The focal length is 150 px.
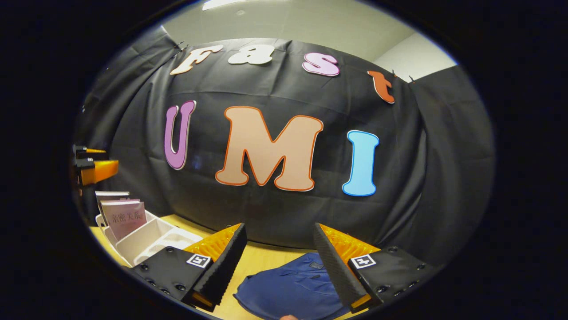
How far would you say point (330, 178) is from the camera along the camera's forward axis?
532 millimetres

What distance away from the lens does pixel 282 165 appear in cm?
49.9

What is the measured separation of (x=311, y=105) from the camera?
1.642 feet

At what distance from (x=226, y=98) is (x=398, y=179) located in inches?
35.63

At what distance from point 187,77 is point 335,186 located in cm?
86.2

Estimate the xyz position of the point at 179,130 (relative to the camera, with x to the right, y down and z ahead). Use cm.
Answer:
(-42.4, -15.0, 44.3)

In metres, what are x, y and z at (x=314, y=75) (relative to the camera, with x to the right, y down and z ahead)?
(0.134, -0.455, 0.522)

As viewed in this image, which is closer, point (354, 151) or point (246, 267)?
point (246, 267)

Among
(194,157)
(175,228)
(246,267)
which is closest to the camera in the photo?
(175,228)

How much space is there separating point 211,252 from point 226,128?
48.1 centimetres

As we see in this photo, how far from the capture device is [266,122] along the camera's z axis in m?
0.479

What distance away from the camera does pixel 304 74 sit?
516 millimetres

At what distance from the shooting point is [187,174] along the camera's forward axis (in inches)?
19.21

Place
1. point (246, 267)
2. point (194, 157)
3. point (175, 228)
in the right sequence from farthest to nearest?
1. point (194, 157)
2. point (246, 267)
3. point (175, 228)

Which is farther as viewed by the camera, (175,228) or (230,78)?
(230,78)

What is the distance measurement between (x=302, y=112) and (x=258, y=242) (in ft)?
2.207

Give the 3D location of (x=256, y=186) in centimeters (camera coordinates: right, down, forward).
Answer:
(-10.6, 9.2, 50.9)

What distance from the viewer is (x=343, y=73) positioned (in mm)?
544

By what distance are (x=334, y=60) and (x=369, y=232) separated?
1039 mm

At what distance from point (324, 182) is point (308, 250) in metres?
0.428

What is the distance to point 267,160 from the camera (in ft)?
1.600

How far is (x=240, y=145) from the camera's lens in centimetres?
46.5
